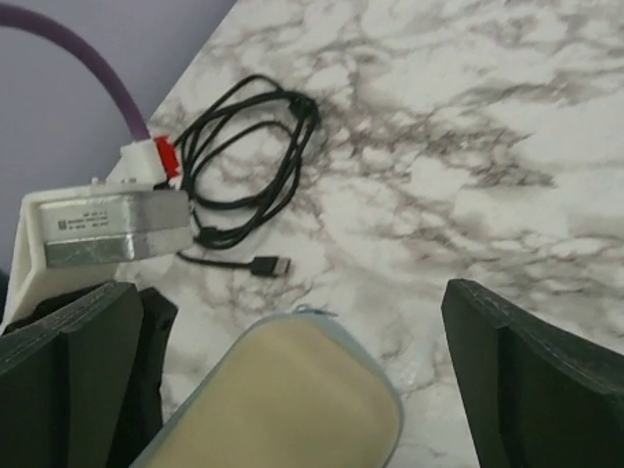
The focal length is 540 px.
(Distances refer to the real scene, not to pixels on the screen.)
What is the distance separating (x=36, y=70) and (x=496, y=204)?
57.4 cm

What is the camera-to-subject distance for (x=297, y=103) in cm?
58.7

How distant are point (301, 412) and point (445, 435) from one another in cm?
21.2

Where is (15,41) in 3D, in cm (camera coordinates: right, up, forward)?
(-35.7, 23.2, 63.8)

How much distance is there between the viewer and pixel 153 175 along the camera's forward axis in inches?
7.93

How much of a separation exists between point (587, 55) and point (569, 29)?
39 millimetres

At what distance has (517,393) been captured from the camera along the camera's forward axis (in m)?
0.097

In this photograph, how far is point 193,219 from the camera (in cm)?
58.5

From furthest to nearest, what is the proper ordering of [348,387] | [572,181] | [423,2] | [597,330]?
[423,2]
[572,181]
[597,330]
[348,387]

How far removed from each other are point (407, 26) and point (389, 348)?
0.366 metres

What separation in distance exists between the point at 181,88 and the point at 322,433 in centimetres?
65.5

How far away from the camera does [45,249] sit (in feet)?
0.601

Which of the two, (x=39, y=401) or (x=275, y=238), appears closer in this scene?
(x=39, y=401)

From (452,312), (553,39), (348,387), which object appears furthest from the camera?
(553,39)

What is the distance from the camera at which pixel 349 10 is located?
655mm

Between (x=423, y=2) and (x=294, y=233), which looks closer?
(x=294, y=233)

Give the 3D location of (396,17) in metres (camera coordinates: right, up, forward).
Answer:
(0.096, 0.247, 0.607)

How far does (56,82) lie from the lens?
68.5 centimetres

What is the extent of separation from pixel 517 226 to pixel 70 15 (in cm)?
60.2

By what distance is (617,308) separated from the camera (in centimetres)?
35.0

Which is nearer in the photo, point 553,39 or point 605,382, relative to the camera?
point 605,382

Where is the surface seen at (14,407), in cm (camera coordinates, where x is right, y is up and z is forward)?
(-4.8, -2.8, 8.7)

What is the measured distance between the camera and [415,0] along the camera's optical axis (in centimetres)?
60.5
